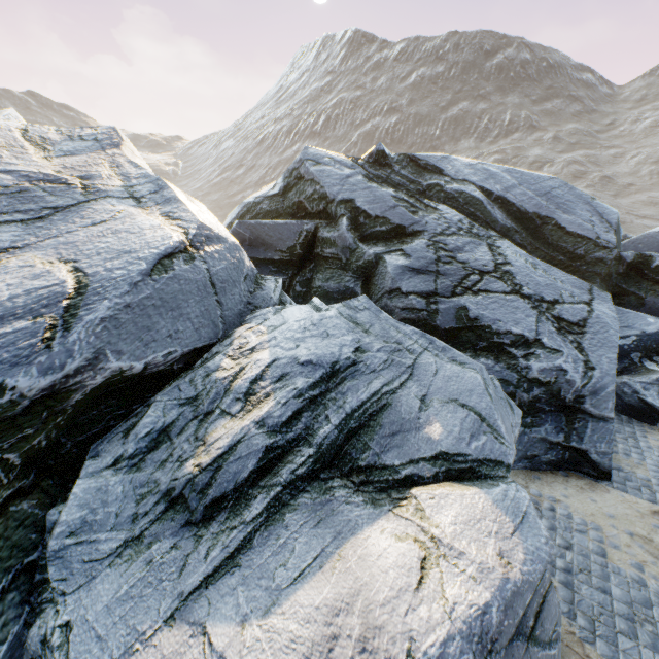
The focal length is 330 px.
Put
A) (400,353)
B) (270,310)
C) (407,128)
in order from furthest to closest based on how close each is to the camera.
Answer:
1. (407,128)
2. (270,310)
3. (400,353)

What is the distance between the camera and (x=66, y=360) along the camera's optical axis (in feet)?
13.3

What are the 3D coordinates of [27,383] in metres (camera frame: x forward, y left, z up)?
(3.79, 3.48, -0.62)

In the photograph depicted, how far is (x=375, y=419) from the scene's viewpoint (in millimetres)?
4969

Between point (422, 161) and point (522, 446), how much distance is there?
10.1 m

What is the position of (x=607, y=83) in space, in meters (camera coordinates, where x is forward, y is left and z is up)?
(72.88, -61.37, 54.31)

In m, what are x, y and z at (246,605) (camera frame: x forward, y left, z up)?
(3.20, 0.81, -2.69)

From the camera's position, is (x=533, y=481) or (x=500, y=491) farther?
(x=533, y=481)

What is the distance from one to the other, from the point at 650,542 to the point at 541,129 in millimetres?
78864

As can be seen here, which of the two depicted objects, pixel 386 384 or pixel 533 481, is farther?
pixel 533 481

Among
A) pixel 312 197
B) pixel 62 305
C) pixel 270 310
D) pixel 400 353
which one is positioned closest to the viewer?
pixel 62 305

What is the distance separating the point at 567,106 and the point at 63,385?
306 ft

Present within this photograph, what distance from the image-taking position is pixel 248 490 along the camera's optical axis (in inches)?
161

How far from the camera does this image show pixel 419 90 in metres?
74.2

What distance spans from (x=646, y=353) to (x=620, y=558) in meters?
7.06

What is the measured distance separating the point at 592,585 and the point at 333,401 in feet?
16.8

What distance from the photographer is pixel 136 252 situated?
228 inches

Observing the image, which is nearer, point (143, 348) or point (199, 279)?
point (143, 348)

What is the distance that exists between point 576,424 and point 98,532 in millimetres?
8956

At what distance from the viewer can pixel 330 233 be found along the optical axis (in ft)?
34.4

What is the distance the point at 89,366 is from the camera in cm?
425

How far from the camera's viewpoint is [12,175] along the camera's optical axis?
6840 mm

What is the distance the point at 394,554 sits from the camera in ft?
11.3
